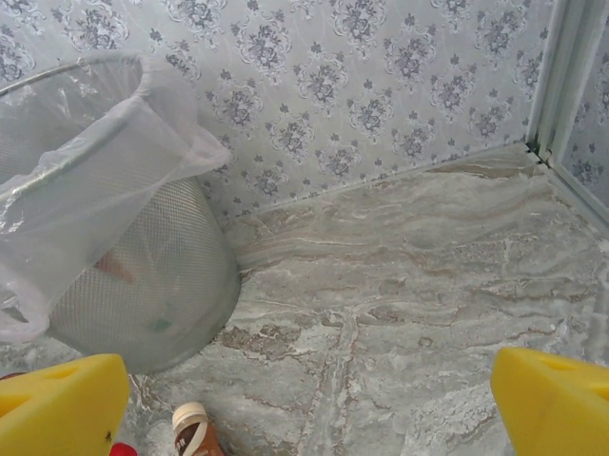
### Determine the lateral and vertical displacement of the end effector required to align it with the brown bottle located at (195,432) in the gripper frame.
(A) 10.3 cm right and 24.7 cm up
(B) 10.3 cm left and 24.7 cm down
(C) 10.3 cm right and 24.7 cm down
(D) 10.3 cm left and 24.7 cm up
B

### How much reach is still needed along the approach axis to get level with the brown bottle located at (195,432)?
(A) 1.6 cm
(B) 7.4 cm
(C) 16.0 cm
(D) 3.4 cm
C

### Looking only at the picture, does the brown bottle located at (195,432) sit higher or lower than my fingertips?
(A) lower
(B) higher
A

